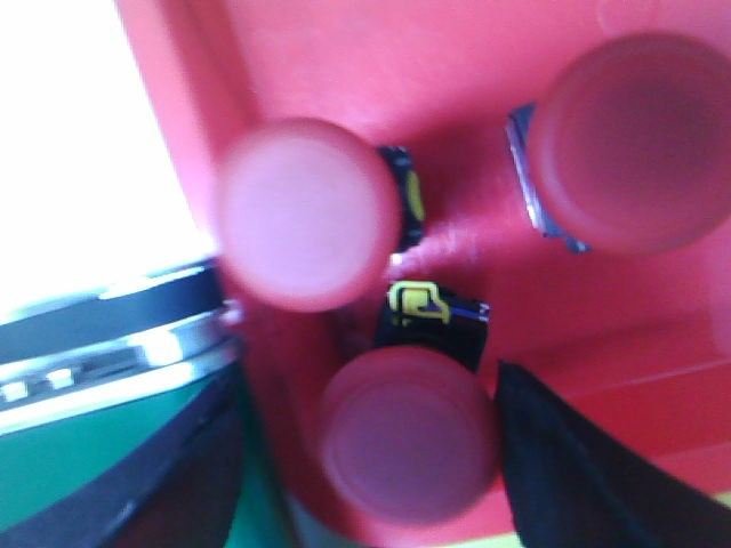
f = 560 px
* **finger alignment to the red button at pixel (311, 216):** Left by 1.3cm, up by 4.1cm
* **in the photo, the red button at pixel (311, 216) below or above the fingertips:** Above
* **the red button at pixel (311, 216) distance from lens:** 10.8cm
